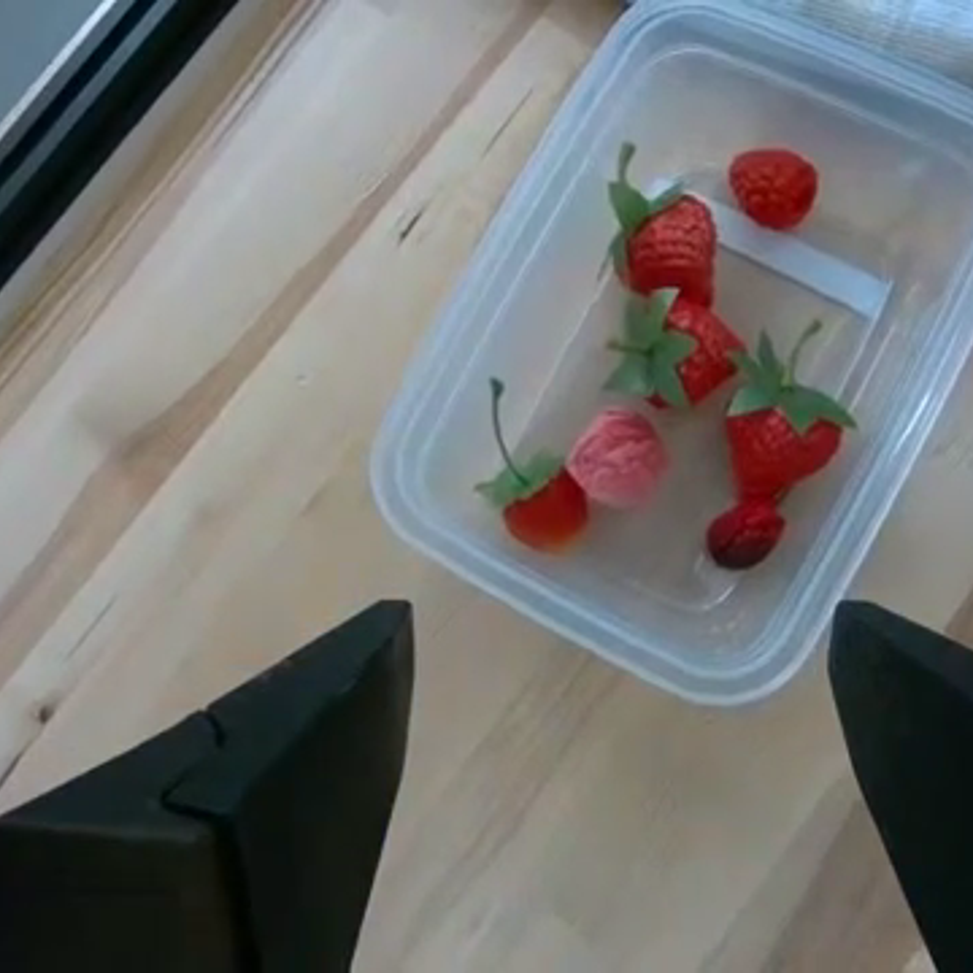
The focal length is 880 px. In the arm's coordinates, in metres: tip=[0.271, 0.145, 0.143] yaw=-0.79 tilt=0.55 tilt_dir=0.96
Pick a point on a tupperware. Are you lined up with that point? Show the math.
Tupperware: at (898, 314)
Spot straight below the gripper: (652, 656)
Gap right in the picture: about 0.078 m
Gap up in the picture: about 0.104 m
Picture right, in the arm's axes = (cos(yaw), sin(yaw)) = (cos(-0.79), sin(-0.79)) = (0.704, -0.710)
Picture up, in the arm's axes = (-sin(yaw), cos(yaw)) = (0.710, 0.704)
Move = gap right * picture right + gap up * picture up = 0.078 * (0.704, -0.710) + 0.104 * (0.710, 0.704) = (0.129, 0.018) m
Target = tip + move = (0.271, 0.145) + (0.129, 0.018) = (0.400, 0.163) m
Length of the move = sqrt(0.129^2 + 0.018^2) = 0.130 m
Lined up (within 0.02 m)? 0.130 >= 0.02, so no
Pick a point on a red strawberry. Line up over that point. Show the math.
Red strawberry: at (774, 177)
Spot straight below the gripper: (652, 656)
Gap right in the picture: about 0.040 m
Gap up in the picture: about 0.143 m
Picture right, in the arm's axes = (cos(yaw), sin(yaw)) = (cos(-0.79), sin(-0.79)) = (0.704, -0.710)
Picture up, in the arm's axes = (-sin(yaw), cos(yaw)) = (0.710, 0.704)
Move = gap right * picture right + gap up * picture up = 0.040 * (0.704, -0.710) + 0.143 * (0.710, 0.704) = (0.130, 0.072) m
Target = tip + move = (0.271, 0.145) + (0.130, 0.072) = (0.401, 0.217) m
Length of the move = sqrt(0.130^2 + 0.072^2) = 0.149 m
Already lined up (within 0.02 m)? 0.149 >= 0.02, so no
